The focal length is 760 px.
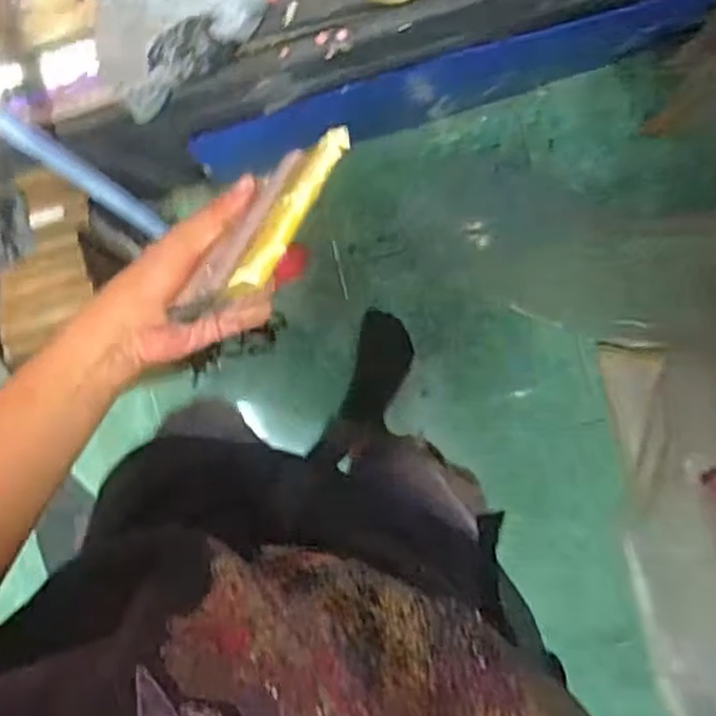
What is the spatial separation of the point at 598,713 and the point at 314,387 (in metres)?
0.748

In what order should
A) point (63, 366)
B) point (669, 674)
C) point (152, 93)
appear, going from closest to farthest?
point (63, 366), point (152, 93), point (669, 674)

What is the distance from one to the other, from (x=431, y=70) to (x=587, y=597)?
3.241 ft

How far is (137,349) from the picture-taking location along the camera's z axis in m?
0.472

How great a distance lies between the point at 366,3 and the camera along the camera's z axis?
688 mm

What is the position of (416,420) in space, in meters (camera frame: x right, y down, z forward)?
(0.108, 0.112, 1.566)

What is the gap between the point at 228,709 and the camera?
0.275 m

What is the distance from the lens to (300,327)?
1484mm

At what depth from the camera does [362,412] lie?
4.926 ft

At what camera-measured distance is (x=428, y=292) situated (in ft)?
4.961

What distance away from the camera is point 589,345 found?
4.839 feet

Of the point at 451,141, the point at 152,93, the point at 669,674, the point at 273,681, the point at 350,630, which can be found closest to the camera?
the point at 273,681

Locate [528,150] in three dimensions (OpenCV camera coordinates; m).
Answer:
(0.317, -0.402, 1.447)

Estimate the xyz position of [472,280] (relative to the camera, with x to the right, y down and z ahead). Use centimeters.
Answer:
(21.5, -16.1, 150.1)

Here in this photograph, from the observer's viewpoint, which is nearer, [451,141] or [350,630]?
[350,630]

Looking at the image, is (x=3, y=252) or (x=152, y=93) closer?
(x=152, y=93)

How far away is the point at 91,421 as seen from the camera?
1.524ft

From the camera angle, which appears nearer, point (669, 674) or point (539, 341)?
point (669, 674)

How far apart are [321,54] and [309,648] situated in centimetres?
56.1

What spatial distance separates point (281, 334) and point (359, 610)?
1120 millimetres

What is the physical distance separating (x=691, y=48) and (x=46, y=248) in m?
1.142

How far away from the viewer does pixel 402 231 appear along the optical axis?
1.471 meters

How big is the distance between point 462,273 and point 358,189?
0.861 feet
